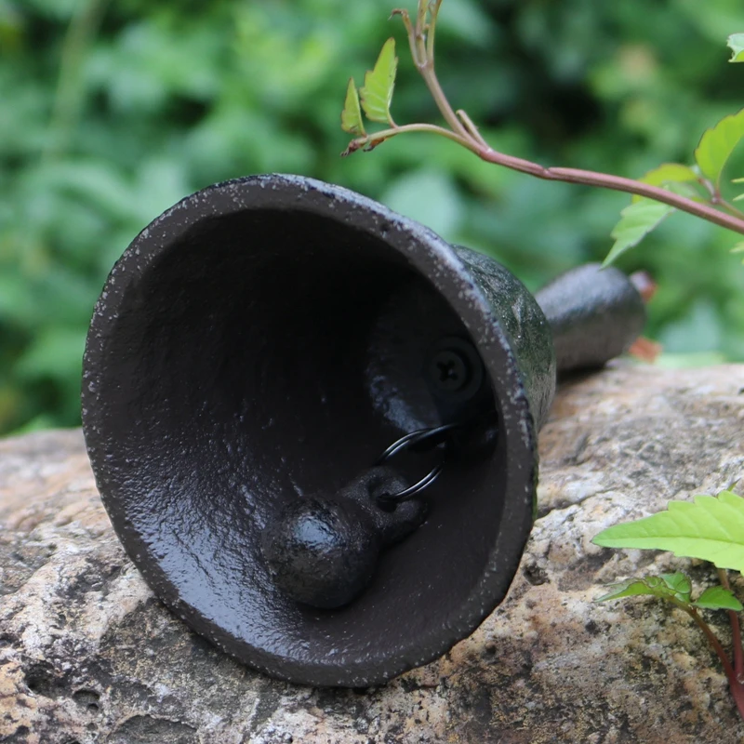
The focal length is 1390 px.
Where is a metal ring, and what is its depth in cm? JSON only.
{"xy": [415, 441], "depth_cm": 25.4}
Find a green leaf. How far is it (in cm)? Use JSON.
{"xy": [652, 588], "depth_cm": 21.8}
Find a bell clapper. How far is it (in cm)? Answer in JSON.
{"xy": [351, 525], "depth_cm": 23.6}
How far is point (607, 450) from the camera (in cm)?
26.7
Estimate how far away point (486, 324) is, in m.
0.205
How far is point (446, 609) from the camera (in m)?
0.216
